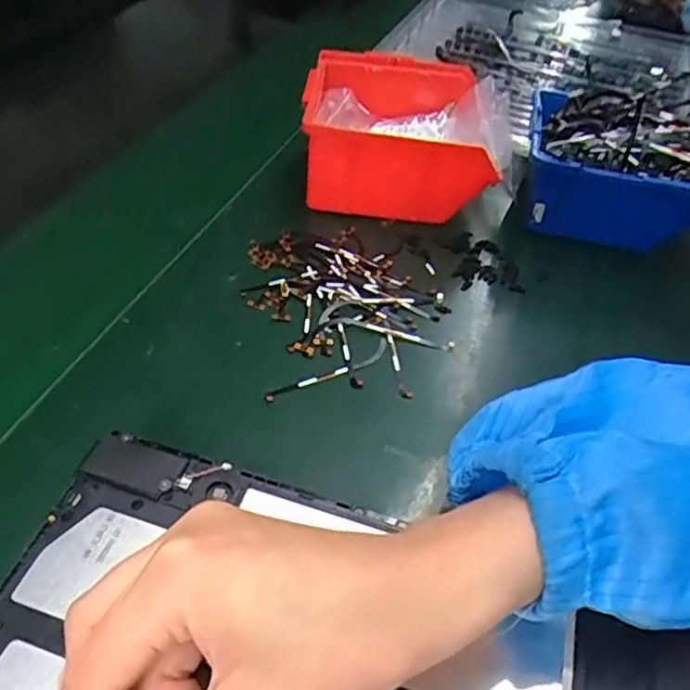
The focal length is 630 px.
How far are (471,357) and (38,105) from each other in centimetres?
108.1

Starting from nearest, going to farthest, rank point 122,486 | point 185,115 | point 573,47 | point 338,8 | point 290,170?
point 122,486 < point 290,170 < point 573,47 < point 338,8 < point 185,115

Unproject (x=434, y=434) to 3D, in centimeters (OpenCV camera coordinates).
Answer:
(4.5, 4.5, 31.7)

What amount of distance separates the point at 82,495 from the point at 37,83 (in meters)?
1.093

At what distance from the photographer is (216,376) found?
1.095 ft

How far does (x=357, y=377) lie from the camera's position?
1.118 ft

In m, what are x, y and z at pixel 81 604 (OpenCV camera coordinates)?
(-0.080, 0.079, 0.191)

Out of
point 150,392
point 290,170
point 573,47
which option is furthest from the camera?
point 573,47

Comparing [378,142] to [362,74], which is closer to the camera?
[378,142]

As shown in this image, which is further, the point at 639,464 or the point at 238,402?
the point at 238,402

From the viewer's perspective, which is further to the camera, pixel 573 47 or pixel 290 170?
pixel 573 47

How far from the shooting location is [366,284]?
39.5cm

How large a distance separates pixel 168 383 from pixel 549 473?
0.198 meters

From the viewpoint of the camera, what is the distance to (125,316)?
14.15 inches

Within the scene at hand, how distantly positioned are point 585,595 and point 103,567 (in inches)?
6.66

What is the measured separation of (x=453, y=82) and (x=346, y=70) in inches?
3.21

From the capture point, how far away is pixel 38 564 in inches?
9.09

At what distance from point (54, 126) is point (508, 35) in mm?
897

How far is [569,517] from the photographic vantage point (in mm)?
197

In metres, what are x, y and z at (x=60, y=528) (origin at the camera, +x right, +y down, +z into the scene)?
(-0.109, 0.070, 0.241)

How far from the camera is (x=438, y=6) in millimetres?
616

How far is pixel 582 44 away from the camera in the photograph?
0.585 m

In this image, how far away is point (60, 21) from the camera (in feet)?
3.442
